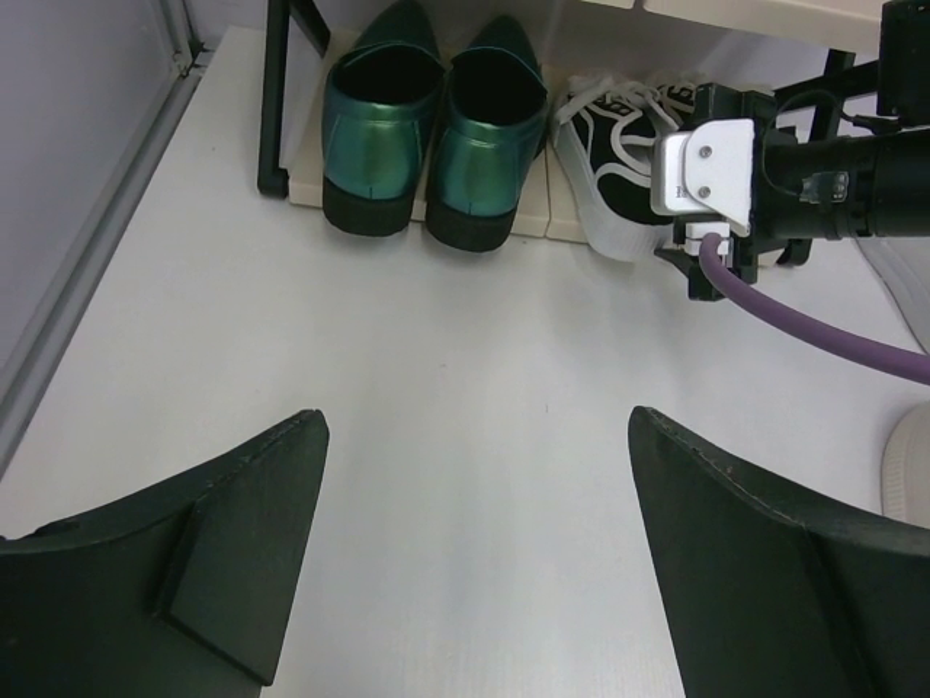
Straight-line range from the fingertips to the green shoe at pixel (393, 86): 37.2 cm.
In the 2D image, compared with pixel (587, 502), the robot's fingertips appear higher.
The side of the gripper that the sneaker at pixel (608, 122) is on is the right.
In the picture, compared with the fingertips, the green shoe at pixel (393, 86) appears higher.
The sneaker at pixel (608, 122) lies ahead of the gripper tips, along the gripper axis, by 37.3 cm.
